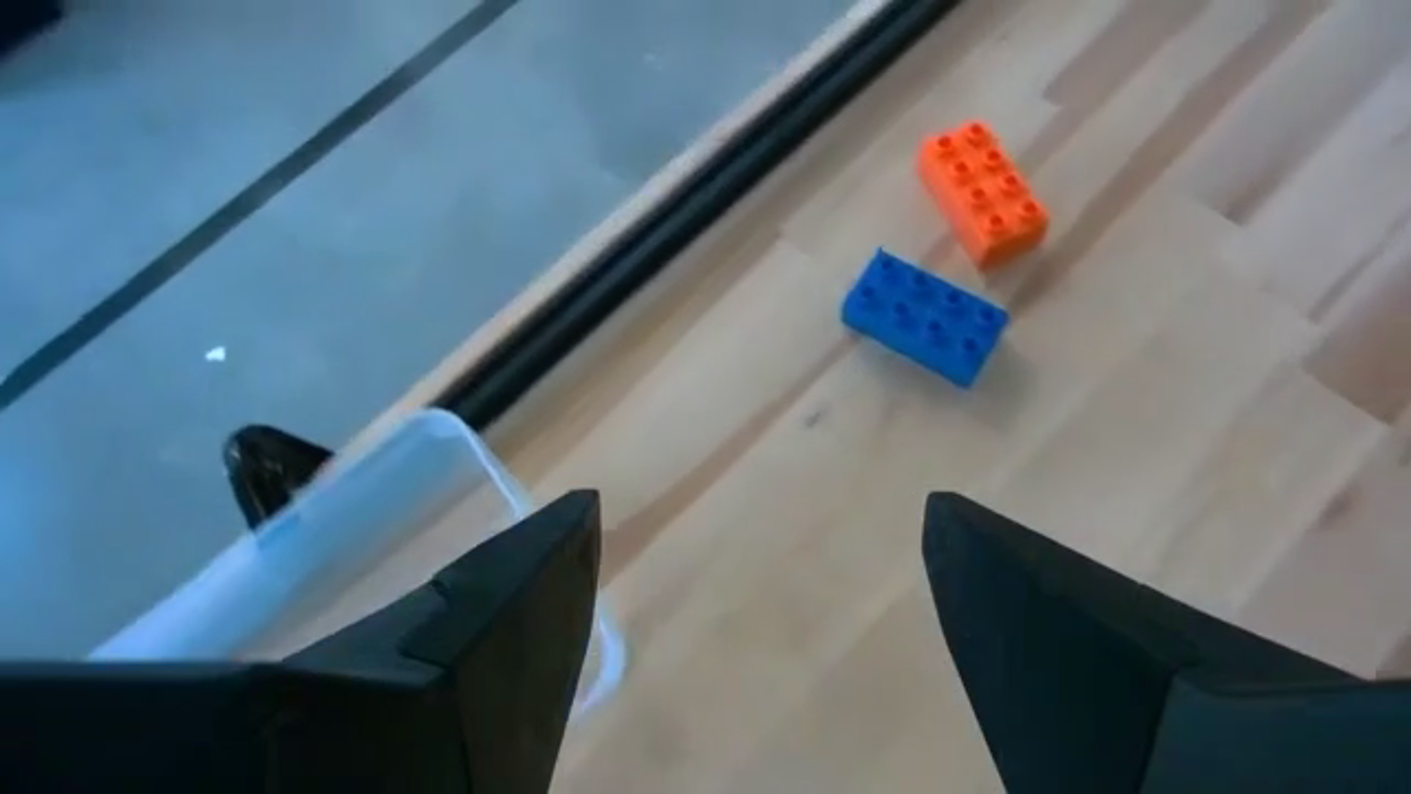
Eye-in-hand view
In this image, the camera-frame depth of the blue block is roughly 0.30m.
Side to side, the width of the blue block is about 0.03m.
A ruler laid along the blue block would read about 0.06m.
